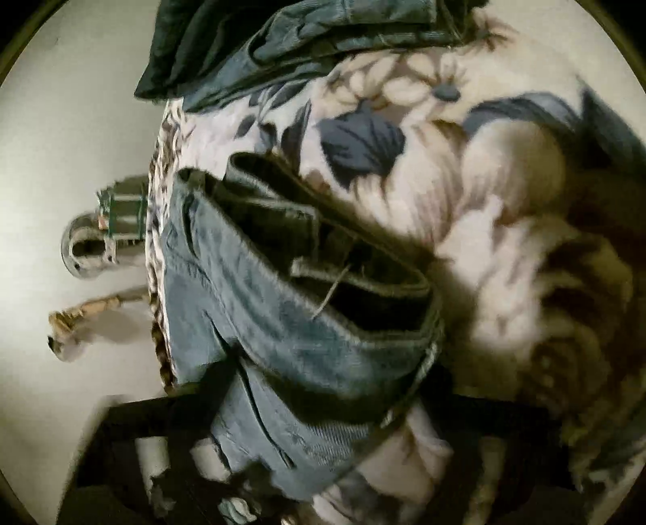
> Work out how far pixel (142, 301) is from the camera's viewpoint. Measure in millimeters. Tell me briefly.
Close to 1540 mm.
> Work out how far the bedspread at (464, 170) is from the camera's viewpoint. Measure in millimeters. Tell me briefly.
Close to 76 mm.
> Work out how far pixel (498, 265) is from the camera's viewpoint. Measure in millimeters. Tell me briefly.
Close to 71 mm.
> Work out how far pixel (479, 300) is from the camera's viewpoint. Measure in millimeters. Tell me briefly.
Close to 77 mm.
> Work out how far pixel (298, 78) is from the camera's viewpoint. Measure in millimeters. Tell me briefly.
Close to 129 mm.
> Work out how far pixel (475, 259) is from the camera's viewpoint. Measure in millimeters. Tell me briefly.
Close to 77 mm.
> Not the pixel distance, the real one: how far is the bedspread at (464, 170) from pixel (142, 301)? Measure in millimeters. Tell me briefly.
It comes to 2065 mm.
